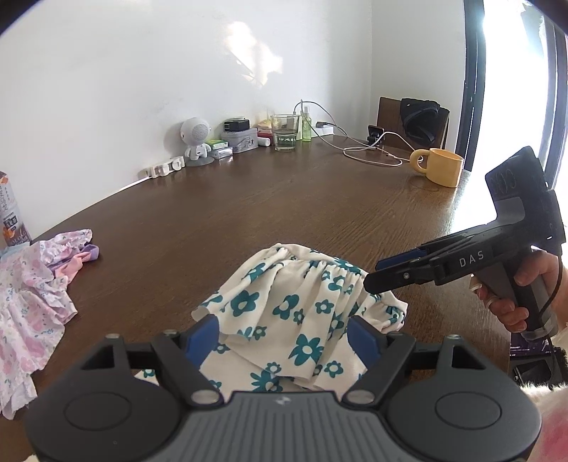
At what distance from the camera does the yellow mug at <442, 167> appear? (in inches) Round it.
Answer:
Roughly 21in.
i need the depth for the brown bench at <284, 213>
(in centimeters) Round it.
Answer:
It's about 42cm away.
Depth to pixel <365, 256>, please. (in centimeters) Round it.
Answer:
33cm, roughly.
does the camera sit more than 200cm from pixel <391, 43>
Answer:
no
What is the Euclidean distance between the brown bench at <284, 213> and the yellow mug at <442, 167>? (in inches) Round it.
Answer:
Around 17in.
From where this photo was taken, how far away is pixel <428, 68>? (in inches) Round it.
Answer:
The depth is 41in.
